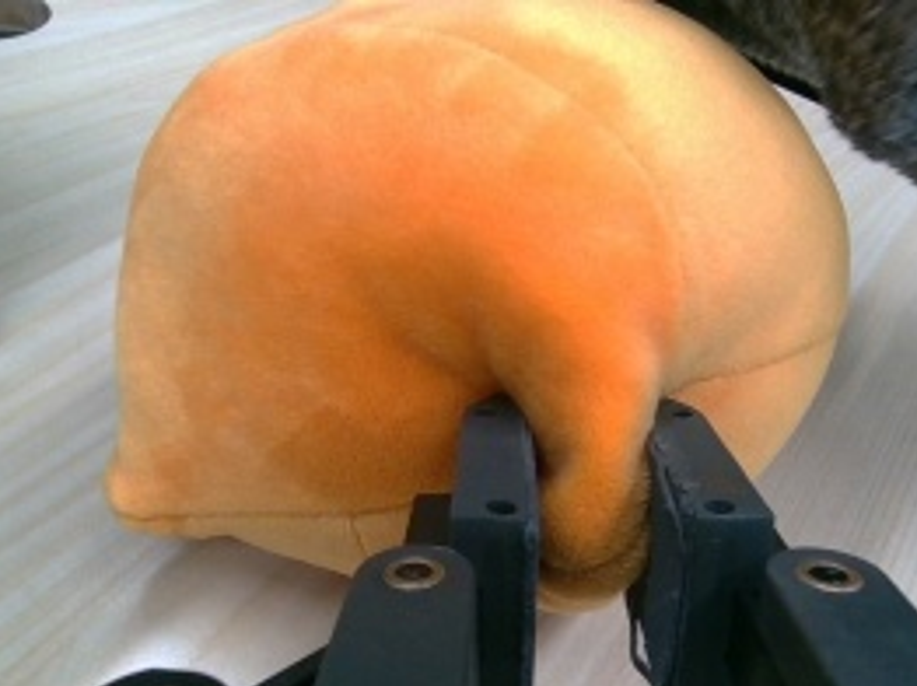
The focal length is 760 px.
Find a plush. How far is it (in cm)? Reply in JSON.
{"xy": [470, 299], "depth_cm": 9.2}
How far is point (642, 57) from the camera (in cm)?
9.5
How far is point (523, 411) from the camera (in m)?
0.097
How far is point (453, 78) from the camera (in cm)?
9.0
